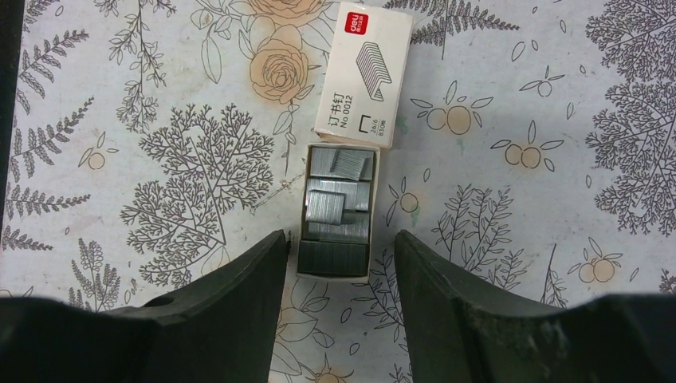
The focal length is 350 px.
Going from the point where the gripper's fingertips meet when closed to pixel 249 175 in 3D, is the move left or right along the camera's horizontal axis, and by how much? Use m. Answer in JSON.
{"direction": "left", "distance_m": 0.040}

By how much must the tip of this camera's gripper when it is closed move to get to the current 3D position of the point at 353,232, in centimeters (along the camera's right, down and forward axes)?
(0.6, -0.3, -0.9)

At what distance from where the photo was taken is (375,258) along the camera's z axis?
154 millimetres

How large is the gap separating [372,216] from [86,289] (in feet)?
0.430

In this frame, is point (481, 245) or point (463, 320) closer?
point (463, 320)

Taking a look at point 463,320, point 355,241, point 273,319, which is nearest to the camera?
point 463,320

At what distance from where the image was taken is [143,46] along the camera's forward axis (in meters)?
0.152

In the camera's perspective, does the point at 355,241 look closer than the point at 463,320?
No

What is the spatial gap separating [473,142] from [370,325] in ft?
0.309

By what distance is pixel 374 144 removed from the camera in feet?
0.454

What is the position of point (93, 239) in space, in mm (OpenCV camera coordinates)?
(-110, 20, 152)

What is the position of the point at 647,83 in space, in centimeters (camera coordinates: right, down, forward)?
(13.9, -5.1, 15.5)

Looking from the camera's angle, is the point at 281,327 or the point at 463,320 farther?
the point at 281,327

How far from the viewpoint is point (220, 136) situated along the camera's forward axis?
0.500 feet

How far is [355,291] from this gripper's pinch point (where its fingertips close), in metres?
0.026

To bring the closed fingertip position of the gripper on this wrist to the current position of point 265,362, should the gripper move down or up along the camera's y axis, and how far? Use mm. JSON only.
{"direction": "down", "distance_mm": 34}

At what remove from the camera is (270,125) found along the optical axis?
15.3cm

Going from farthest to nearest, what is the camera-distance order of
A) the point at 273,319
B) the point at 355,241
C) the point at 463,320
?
the point at 355,241, the point at 273,319, the point at 463,320

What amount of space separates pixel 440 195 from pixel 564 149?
0.198 ft

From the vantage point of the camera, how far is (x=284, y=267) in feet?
0.457

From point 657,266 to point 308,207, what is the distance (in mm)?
160

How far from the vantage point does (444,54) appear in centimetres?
15.4

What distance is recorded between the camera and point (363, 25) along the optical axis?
5.36 inches

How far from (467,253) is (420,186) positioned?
37mm

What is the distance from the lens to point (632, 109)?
0.508 ft

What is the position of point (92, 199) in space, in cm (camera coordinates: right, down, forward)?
(-11.0, 0.2, 15.2)

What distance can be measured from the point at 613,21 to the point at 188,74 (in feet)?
0.633
